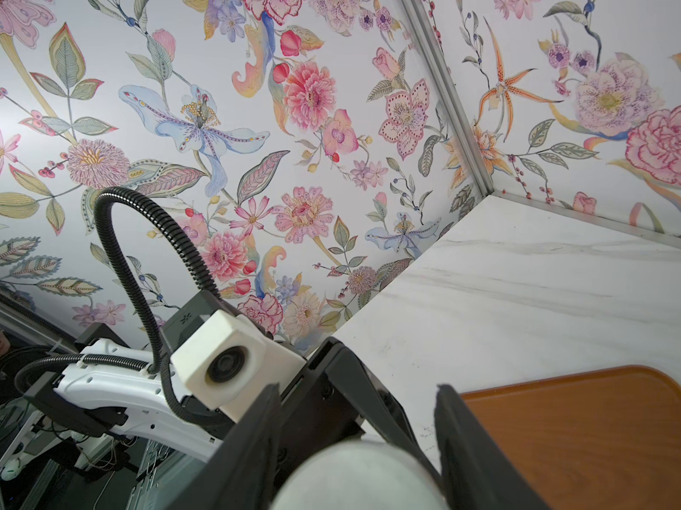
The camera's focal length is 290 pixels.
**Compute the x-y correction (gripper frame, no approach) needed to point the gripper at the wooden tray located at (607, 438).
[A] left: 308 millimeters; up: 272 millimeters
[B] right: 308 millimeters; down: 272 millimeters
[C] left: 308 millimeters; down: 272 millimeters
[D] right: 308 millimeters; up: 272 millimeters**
B

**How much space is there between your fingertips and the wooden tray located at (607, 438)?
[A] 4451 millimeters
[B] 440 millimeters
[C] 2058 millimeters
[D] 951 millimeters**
B

